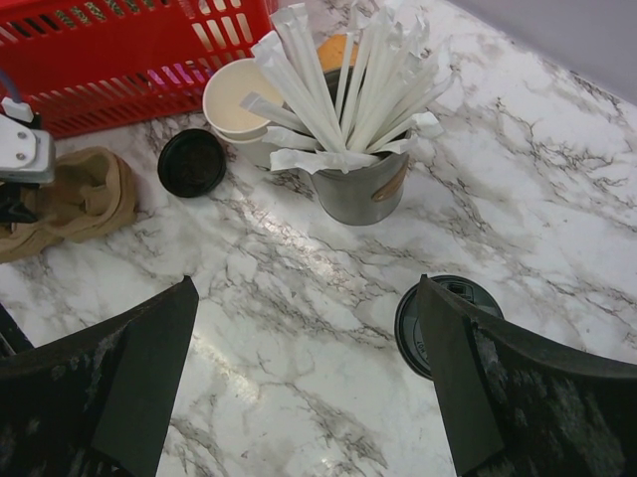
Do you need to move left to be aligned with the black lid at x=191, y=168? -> yes
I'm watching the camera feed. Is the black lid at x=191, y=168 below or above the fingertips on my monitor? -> above
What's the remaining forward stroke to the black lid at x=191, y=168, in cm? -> 32.3
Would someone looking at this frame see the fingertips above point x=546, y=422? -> yes
